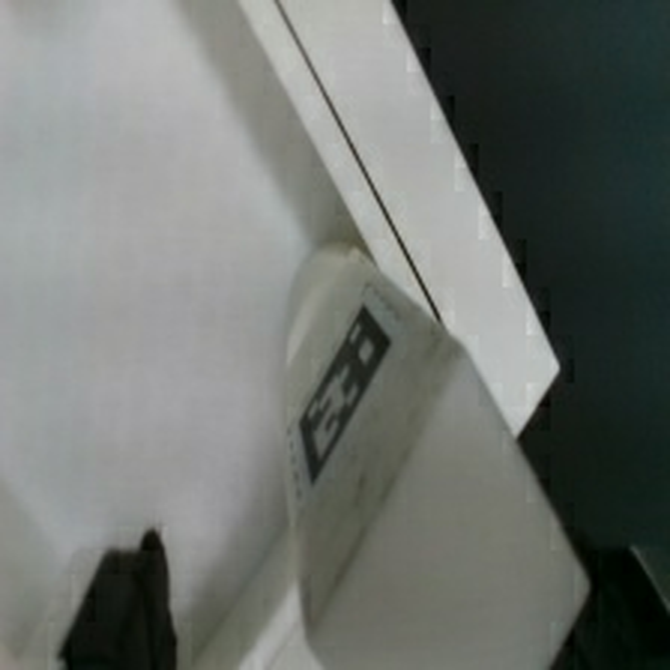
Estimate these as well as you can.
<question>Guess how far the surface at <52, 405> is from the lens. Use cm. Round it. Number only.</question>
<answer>16</answer>
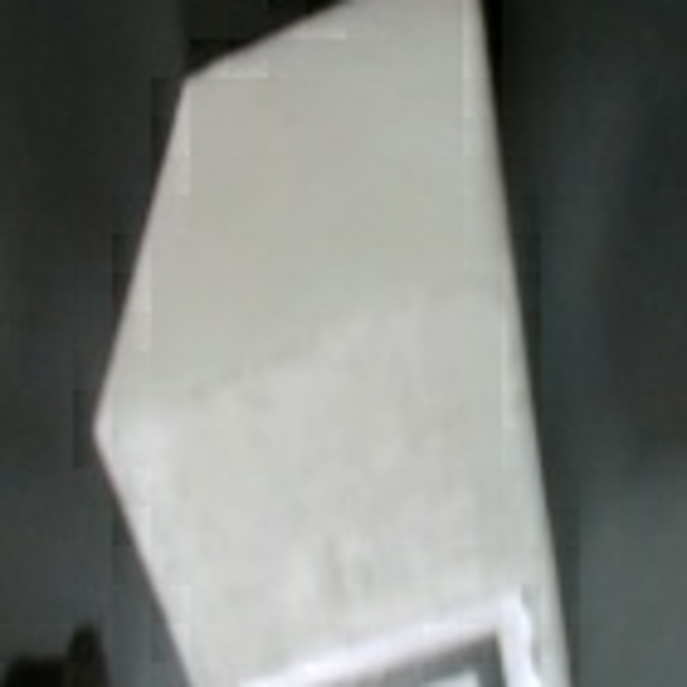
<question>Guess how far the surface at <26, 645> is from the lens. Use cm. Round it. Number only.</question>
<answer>11</answer>
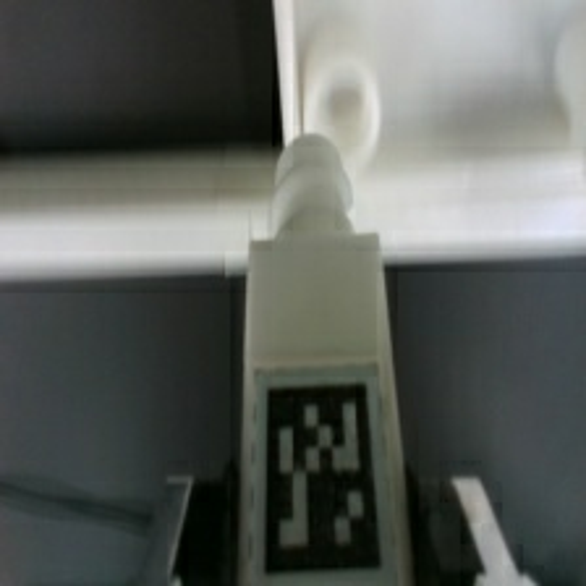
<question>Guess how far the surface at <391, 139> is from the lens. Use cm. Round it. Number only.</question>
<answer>21</answer>
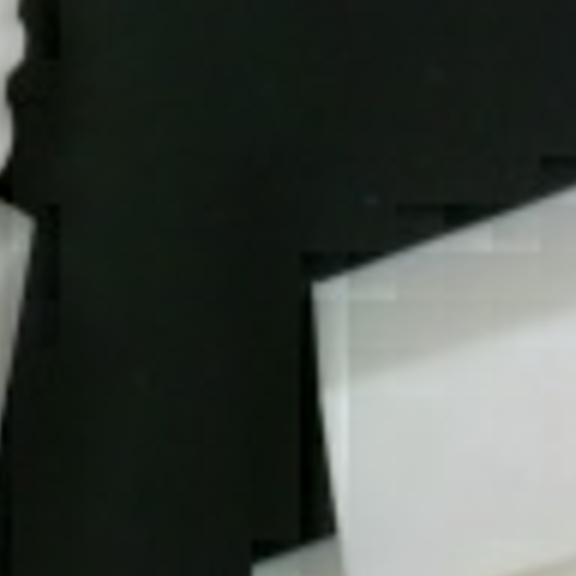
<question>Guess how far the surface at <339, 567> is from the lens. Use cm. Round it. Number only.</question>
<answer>16</answer>
